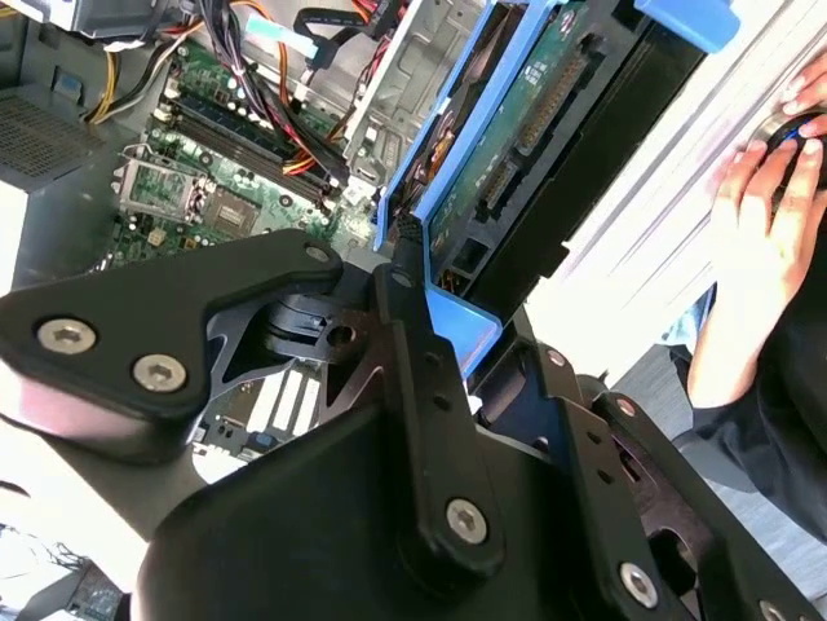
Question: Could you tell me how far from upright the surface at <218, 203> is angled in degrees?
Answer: 89

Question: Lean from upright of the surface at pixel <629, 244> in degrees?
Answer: 90

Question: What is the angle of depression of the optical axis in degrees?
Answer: 59

